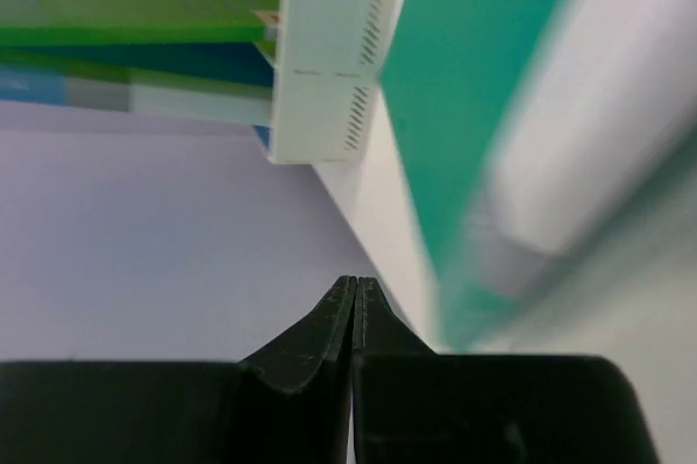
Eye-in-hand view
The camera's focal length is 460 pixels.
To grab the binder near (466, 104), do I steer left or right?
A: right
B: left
A

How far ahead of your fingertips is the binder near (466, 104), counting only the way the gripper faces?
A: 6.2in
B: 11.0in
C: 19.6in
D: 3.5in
A

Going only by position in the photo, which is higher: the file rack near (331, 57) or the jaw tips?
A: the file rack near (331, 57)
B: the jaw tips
A

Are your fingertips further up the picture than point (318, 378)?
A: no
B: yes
B

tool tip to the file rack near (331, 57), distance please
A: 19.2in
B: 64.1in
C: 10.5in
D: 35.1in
C

